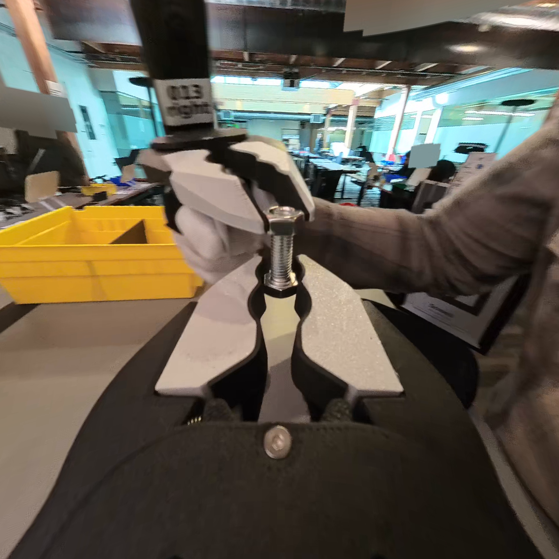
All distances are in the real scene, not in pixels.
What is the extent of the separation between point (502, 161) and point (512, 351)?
1.770m

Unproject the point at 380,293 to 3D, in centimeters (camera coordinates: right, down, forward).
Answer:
(17.9, 2.5, 41.8)

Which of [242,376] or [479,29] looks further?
[479,29]

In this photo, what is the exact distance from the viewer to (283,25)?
304.6cm

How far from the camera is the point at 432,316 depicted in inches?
26.03

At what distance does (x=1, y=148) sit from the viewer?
2464 mm

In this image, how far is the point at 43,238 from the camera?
1.365 feet

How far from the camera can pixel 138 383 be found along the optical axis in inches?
2.53

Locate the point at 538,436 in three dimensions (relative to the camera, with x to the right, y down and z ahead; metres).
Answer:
(0.199, 0.121, 0.181)

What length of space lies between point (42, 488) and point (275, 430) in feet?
0.828

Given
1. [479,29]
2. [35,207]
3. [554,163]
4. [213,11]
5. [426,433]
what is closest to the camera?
[426,433]

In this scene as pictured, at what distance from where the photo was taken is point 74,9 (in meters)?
2.893

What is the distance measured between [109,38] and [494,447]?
4940 millimetres

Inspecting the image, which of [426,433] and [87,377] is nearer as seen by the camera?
[426,433]

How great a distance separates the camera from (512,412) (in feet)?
0.688

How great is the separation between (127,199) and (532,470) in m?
3.745

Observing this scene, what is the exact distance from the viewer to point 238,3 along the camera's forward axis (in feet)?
8.567

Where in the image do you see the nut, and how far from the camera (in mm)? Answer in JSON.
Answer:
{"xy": [279, 286], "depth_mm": 108}

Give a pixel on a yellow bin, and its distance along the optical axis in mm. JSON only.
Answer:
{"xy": [90, 263], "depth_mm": 334}

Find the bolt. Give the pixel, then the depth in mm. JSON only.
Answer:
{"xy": [281, 251], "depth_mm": 101}
